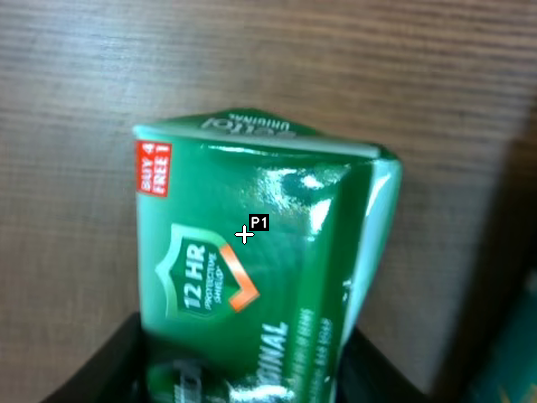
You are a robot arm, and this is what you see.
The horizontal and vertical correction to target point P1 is 0.1 centimeters right and 3.7 centimeters up.
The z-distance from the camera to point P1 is 6.7 centimeters.
